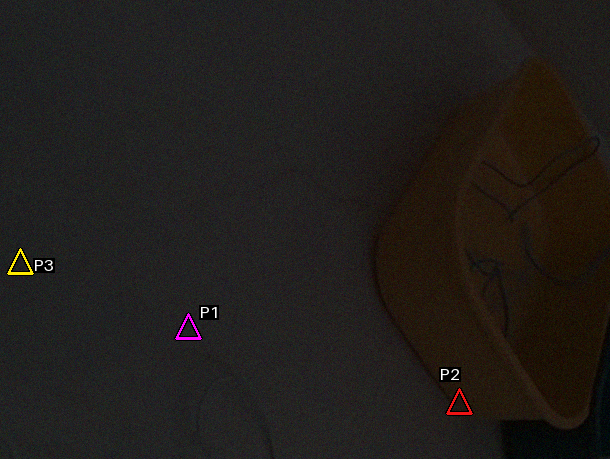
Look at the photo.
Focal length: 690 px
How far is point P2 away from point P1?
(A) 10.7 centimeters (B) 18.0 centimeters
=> B
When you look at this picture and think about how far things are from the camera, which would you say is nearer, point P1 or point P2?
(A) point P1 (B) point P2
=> A
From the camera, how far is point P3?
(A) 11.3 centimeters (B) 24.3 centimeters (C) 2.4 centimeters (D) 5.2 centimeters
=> B
